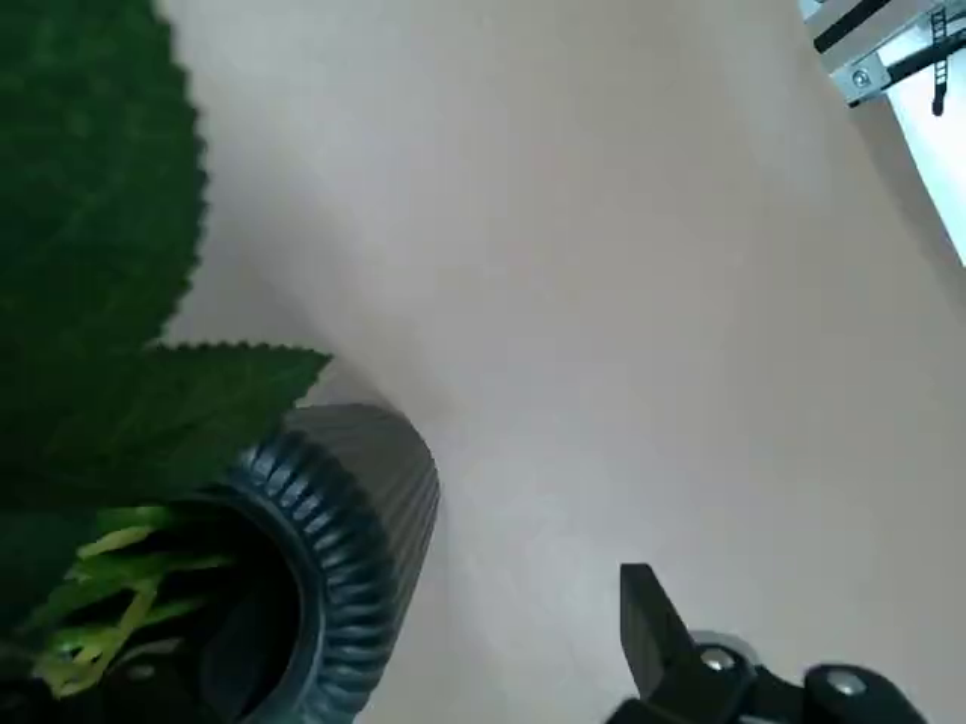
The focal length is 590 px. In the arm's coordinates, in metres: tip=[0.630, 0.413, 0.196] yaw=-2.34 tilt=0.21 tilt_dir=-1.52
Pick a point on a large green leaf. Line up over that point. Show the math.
Large green leaf: at (101, 180)
Spot straight below the gripper: (427, 479)
Error right in the image ~ -0.063 m
Error up in the image ~ 0.084 m
Image right, in the arm's axes = (cos(yaw), sin(yaw)) = (cos(-2.34), sin(-2.34)) = (-0.696, -0.718)
Image up, in the arm's axes = (-sin(yaw), cos(yaw)) = (0.718, -0.696)
Move = error right * image right + error up * image up = -0.063 * (-0.696, -0.718) + 0.084 * (0.718, -0.696) = (0.104, -0.013) m
Goal = tip + move = (0.630, 0.413) + (0.104, -0.013) = (0.734, 0.400) m
Length of the move = sqrt(0.104**2 + (-0.013)**2) = 0.105 m
Lined up already (within 0.02 m)? 0.105 >= 0.02, so no
